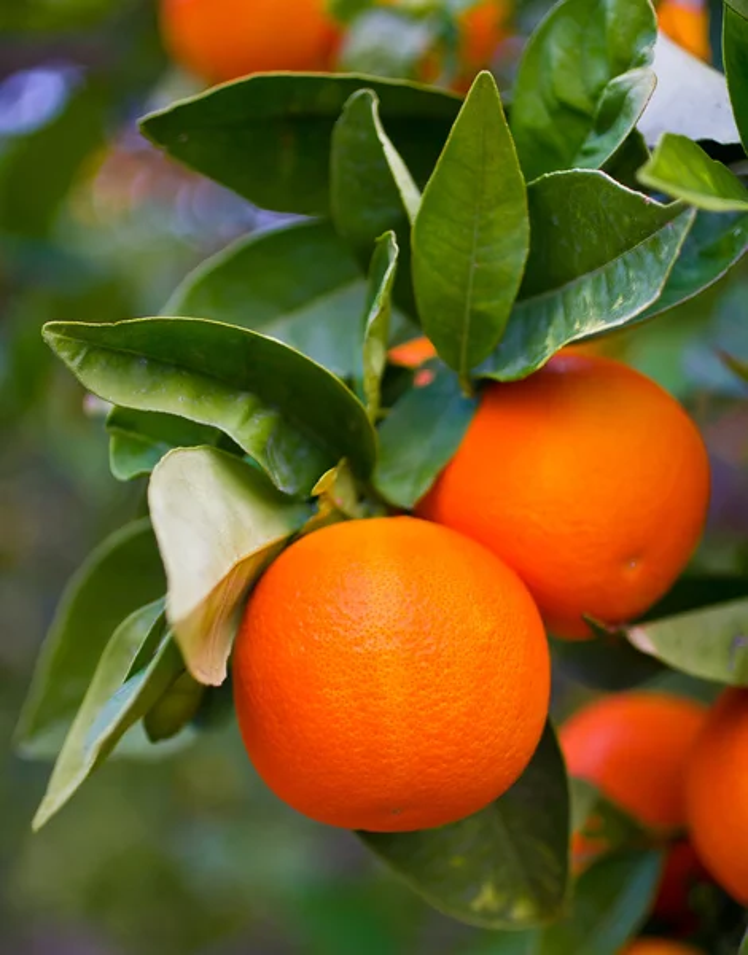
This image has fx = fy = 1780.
Input: Tell me if the green leaf at pixel (226, 389) is nearer to the camera than 110 centimetres.
Output: Yes
Input: How much is the distance from the orange at pixel (390, 677) to the green leaf at pixel (226, 389), in centimetres?
Output: 8.6 centimetres
Input: In the actual world, the spot at (342, 753) is how far from the spot at (607, 564), in centimetres?
Output: 8.6 centimetres
Input: How far back from the lens is the orange at pixel (390, 677), in centimetres?
Output: 40.9 centimetres
Input: The spot at (342, 753) or the spot at (366, 225), which one's closer?
Output: The spot at (342, 753)
